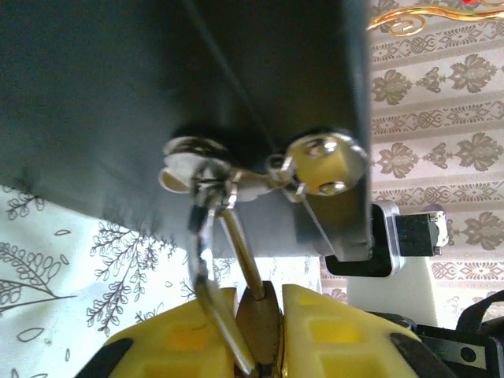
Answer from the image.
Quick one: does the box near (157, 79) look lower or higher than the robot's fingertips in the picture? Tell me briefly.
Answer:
In the picture, the box near (157, 79) appears higher than the robot's fingertips.
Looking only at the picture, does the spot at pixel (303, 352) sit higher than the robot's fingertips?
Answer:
No.
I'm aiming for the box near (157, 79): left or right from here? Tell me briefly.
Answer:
Left, that's it.
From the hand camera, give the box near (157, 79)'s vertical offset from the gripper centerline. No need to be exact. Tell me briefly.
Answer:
I'd say 67 mm up.
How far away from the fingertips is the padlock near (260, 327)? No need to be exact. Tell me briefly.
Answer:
Around 16 mm to the padlock near (260, 327).
